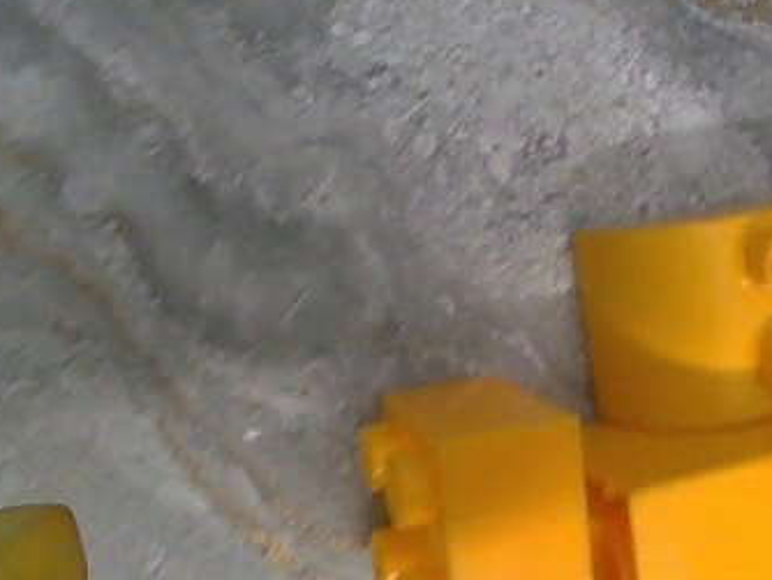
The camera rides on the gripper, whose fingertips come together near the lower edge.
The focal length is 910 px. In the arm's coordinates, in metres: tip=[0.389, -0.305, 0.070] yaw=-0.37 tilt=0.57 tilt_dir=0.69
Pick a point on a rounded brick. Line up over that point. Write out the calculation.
Rounded brick: pixel (752, 308)
Spot straight below the gripper: (359, 473)
Gap right in the image ≈ 0.059 m
Gap up in the image ≈ 0.023 m
Image right, in the arm's axes = (cos(yaw), sin(yaw)) = (cos(-0.37), sin(-0.37)) = (0.932, -0.362)
Image up, in the arm's axes = (-sin(yaw), cos(yaw)) = (0.362, 0.932)
Move = gap right × image right + gap up × image up = 0.059 × (0.932, -0.362) + 0.023 × (0.362, 0.932) = (0.063, 0.000) m
New position = tip + move = (0.389, -0.305) + (0.063, 0.000) = (0.452, -0.305) m
Length of the move = √(0.063² + 0.000²) = 0.063 m
Lined up before moving (within 0.02 m)? 0.063 ≥ 0.02, so no
